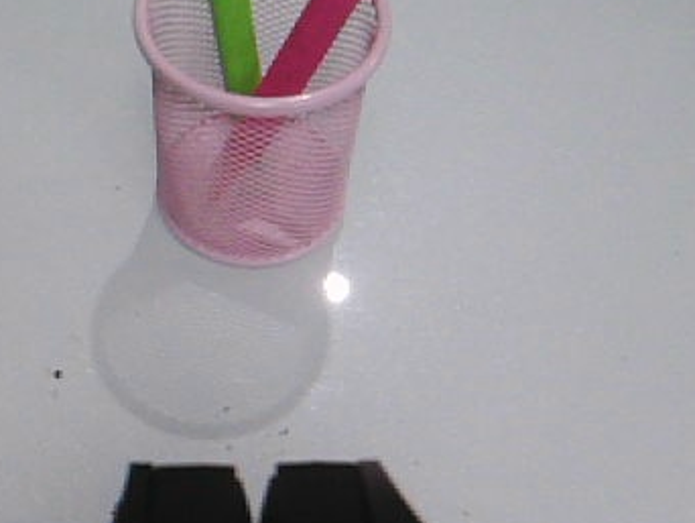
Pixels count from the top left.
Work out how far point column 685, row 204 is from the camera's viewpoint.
The depth is 45.1 centimetres.
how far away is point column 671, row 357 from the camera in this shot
Point column 671, row 357 sits about 40.7 centimetres away.
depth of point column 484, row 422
I'd say 38.1 centimetres.
